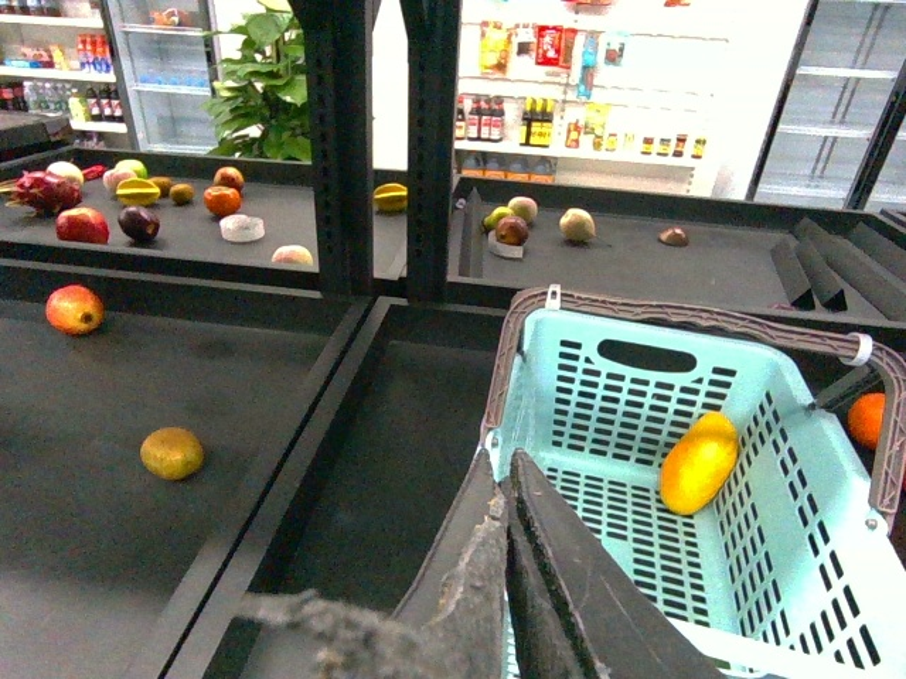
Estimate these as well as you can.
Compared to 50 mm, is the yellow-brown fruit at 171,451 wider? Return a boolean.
true

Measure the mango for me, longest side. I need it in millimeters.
114 mm

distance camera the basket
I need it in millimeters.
641 mm

